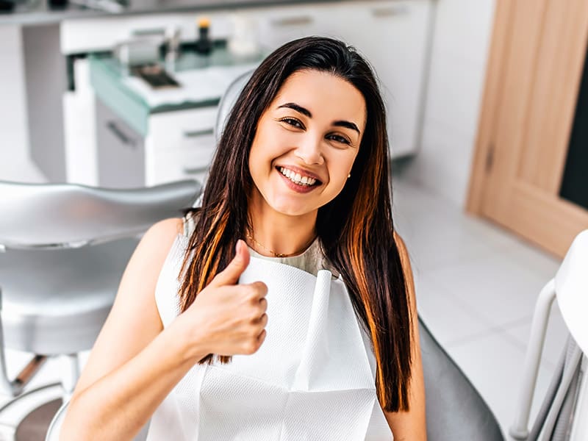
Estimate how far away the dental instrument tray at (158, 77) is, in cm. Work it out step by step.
Edges: (129, 67), (180, 86)
Actual span ~ 16.0 cm
Apparent span = sqrt((180 - 129)**2 + (86 - 67)**2) = 54 px
Focal length ~ 790 px
Distance = focal length * actual span / apparent span = 790 * 16.0 / 54 = 234.1 cm
